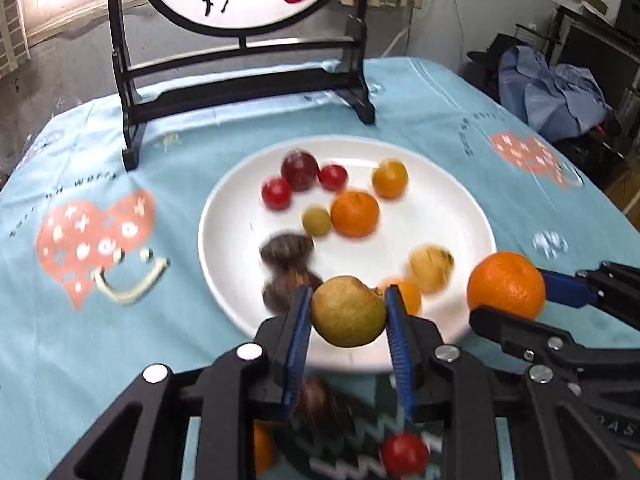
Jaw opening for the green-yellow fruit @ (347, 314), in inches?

Something like 1 in.

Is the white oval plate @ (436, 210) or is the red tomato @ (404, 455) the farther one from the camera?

It's the white oval plate.

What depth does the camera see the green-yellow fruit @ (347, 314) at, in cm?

10 cm or so.

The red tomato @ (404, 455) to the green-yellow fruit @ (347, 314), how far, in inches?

I'd say 5 in.

